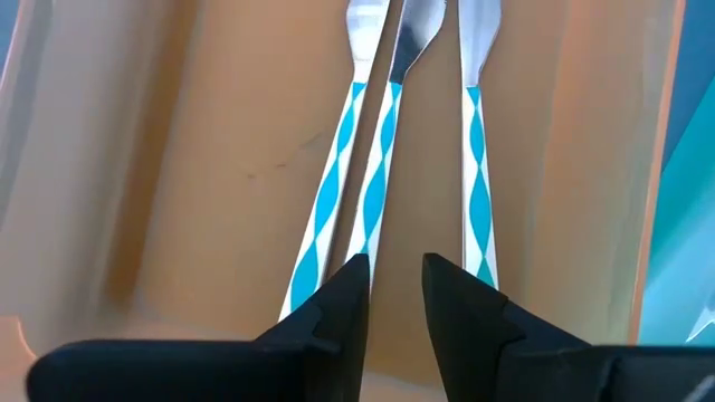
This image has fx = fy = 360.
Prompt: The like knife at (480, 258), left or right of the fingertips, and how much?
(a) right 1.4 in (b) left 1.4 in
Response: (a)

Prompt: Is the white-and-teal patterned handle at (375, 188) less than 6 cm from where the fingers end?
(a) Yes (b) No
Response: (a)

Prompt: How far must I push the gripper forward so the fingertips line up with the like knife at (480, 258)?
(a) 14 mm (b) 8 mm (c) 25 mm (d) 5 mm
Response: (c)

